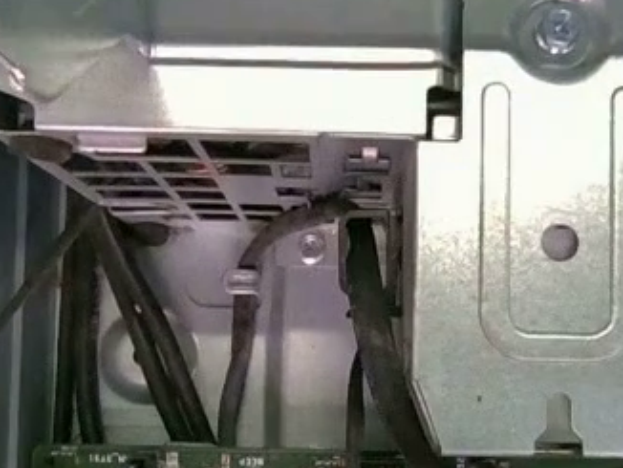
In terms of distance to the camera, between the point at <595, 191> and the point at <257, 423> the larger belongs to the point at <257, 423>.
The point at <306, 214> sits 0.19 meters from the camera.
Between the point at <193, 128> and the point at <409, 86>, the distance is 0.04 meters.
